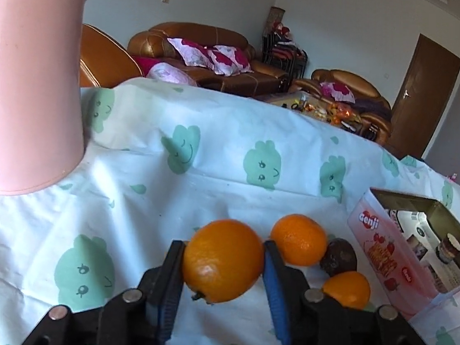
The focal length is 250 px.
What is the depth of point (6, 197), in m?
0.168
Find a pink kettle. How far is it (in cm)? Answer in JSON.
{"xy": [36, 114], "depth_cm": 16.4}
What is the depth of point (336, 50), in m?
3.559
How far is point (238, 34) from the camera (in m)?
3.162
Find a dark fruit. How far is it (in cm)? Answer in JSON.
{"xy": [339, 258], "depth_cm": 18.4}
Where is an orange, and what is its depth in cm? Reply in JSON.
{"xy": [225, 258], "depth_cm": 10.0}
